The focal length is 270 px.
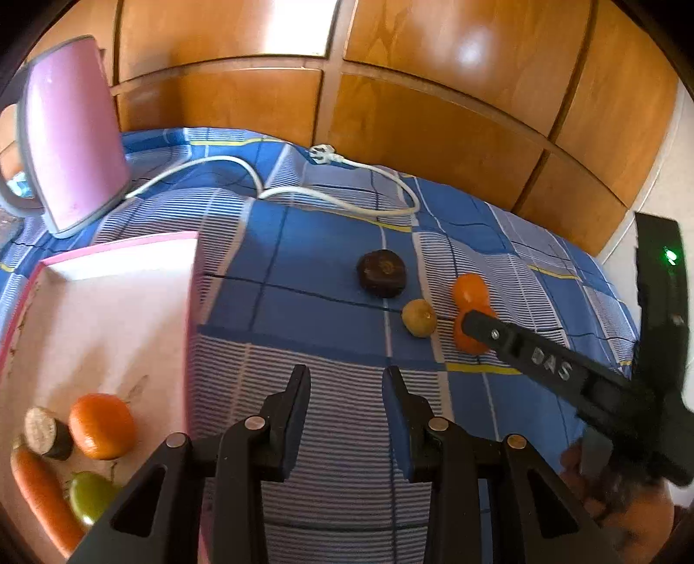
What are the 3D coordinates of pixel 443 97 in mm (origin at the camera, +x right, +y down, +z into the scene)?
(146, -302, 287)

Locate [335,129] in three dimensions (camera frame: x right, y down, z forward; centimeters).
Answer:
(-1.3, -25.9, 34.0)

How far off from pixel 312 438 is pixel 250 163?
0.346m

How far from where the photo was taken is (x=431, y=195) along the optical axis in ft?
1.153

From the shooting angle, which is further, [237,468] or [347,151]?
[347,151]

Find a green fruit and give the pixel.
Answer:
(89,495)

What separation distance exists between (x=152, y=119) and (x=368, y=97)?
1.186ft

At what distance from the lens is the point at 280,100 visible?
299 mm

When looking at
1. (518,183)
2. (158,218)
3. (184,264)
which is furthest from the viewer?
(518,183)

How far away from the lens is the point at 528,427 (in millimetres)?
156

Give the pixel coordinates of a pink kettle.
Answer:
(72, 130)

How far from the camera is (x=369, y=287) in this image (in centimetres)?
20.7

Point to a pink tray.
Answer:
(109,304)

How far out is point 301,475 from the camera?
0.119 metres

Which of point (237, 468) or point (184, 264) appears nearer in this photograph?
point (237, 468)

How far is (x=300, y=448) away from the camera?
0.129 m

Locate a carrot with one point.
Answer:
(41, 495)

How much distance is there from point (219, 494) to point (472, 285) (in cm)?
22.2

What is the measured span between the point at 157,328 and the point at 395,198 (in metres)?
0.291

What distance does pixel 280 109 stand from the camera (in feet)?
1.017

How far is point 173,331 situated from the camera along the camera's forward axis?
0.150m
